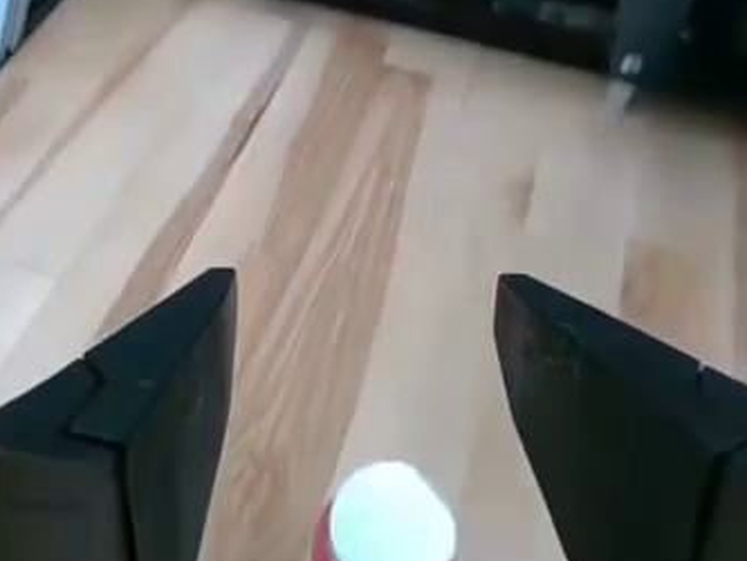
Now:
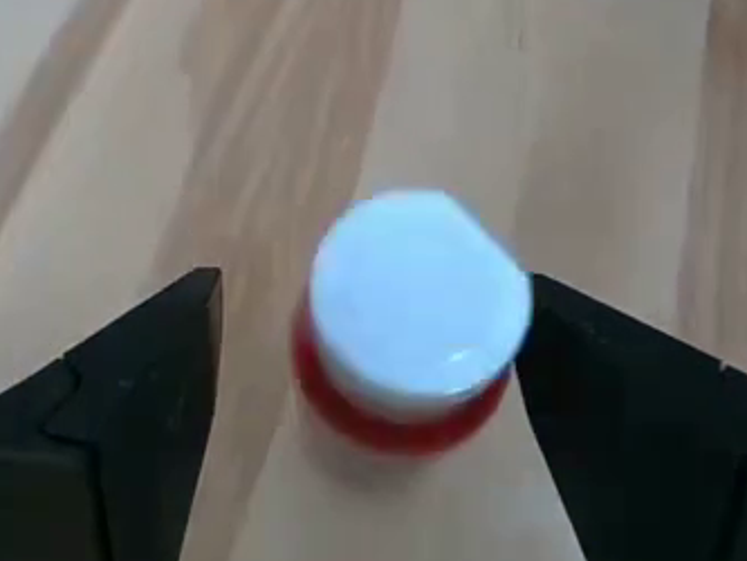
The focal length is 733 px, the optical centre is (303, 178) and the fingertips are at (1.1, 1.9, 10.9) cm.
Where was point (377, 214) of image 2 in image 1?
[370, 482]
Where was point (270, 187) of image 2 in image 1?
[290, 410]
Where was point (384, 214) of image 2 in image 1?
[374, 483]
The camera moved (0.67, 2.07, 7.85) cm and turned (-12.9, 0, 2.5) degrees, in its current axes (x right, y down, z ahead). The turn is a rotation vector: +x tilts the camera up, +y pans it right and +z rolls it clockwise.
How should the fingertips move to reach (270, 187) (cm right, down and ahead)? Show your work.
In image 1: (290, 410)
Lens distortion: small
With the camera's turn undone = (290, 410) rotated by (12.9, 0, -2.5) degrees = (297, 238)
Parallax in y = 238 - 187 = 51 px
Pixels from centre = 238 - 178 = 60 px
Depth = (focal length × move down - pixels from centre × move ahead) / parallax = (733 × 2.07 - 60 × 7.85) / 51 = (1517.31 - 471) / 51 = 1046.31 / 51 = 20.5 cm
Right of the camera = (x - centre x) × depth / focal length = (270 - 303) × 20.5 / 733 = -0.9 cm
Down from the camera = (y - centre y) × depth / focal length = (187 - 178) × 20.5 / 733 = 0.3 cm
Offset = (right, down, depth) - fingertips = (-0.9, 0.3, 20.5) - (1.1, 1.9, 10.9) = (-2.0, -1.6, 9.6) cm
Between the fingers? no
